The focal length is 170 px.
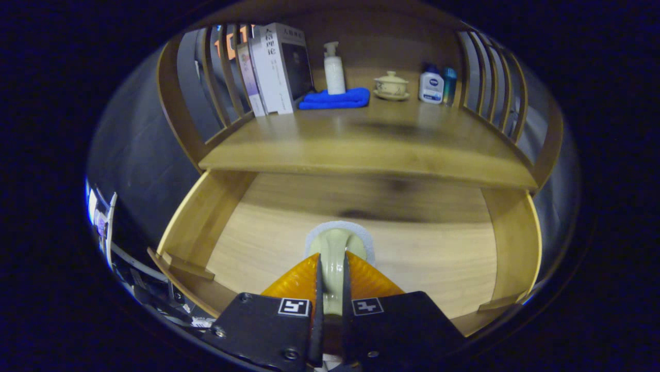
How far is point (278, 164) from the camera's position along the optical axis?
168mm

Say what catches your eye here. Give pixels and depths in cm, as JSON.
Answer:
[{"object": "countertop", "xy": [361, 139], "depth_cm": 18.4}, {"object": "saucer", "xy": [392, 97], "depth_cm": 30.0}, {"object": "folded blue cloth", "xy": [335, 99], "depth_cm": 28.0}, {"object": "wooden drawer", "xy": [206, 217], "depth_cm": 22.2}, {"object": "white pump bottle", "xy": [334, 70], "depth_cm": 29.3}]

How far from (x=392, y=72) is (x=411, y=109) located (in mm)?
126

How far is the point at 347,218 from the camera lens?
0.271 meters

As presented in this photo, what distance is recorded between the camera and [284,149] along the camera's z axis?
0.609 ft

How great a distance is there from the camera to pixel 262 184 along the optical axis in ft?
1.160

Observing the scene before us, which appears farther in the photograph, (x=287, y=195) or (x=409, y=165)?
(x=287, y=195)

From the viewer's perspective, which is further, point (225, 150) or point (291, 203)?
point (291, 203)

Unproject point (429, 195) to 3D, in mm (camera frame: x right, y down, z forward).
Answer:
(186, 16, 287)

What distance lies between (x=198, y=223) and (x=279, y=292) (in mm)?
235

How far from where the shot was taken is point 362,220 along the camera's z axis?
0.266m

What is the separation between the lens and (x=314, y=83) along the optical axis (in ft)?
1.204

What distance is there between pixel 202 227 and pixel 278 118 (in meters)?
0.269

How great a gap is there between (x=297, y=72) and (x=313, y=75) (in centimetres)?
8.3

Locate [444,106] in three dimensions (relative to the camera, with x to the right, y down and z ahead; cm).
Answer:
(27.6, -23.5, 29.7)

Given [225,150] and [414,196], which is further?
[414,196]

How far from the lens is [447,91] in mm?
272

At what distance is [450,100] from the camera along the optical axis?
29.1 centimetres
